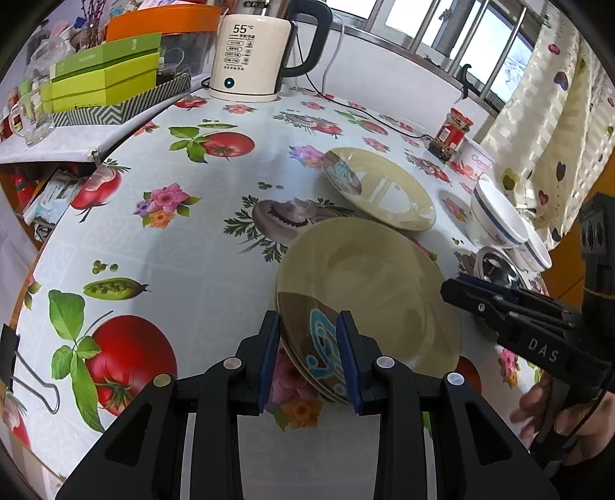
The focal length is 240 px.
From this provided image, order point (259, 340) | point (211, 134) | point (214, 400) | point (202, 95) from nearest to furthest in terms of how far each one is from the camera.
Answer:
point (214, 400)
point (259, 340)
point (211, 134)
point (202, 95)

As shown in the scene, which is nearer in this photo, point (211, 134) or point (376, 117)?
point (211, 134)

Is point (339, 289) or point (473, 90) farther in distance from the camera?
point (473, 90)

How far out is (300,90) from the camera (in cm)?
50.0

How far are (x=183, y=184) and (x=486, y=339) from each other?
0.345 metres

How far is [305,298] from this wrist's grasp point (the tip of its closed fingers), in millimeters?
12

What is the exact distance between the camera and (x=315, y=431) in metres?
0.111

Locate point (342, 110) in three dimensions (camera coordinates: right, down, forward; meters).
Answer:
(0.084, -0.340, 0.465)

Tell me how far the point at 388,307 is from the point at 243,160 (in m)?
0.206

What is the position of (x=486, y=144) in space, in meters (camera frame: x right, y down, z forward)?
(0.582, -0.367, 0.526)

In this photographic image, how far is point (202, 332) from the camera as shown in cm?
12.9

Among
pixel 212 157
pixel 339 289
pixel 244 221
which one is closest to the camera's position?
pixel 339 289

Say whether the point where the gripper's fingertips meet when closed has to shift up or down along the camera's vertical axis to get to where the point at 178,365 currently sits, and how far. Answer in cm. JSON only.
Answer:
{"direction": "down", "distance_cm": 2.8}

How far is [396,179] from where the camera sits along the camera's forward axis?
11.31 inches

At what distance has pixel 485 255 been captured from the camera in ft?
0.671

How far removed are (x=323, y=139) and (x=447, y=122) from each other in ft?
1.152

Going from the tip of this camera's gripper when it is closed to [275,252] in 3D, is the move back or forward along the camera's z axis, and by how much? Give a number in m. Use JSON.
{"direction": "forward", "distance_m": 0.048}

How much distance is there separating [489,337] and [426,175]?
295 millimetres

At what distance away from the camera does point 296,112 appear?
376 millimetres

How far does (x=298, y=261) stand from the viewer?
13.9 cm

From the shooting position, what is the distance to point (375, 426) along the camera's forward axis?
11.9 centimetres

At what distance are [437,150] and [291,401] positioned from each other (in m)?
0.592

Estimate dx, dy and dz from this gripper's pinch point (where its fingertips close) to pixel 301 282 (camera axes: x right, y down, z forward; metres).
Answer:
(-0.002, -0.021, 0.004)

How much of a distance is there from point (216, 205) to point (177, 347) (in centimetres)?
12.1

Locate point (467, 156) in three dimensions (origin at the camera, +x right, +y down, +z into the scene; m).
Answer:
(0.418, -0.263, 0.463)

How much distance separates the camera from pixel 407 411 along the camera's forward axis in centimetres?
5.2

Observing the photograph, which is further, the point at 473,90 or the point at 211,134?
the point at 473,90
